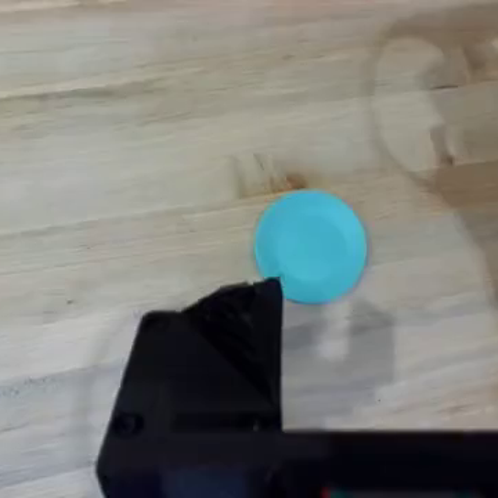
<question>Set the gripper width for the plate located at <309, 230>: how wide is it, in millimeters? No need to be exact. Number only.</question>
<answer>113</answer>
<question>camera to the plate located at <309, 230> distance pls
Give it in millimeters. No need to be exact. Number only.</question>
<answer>514</answer>
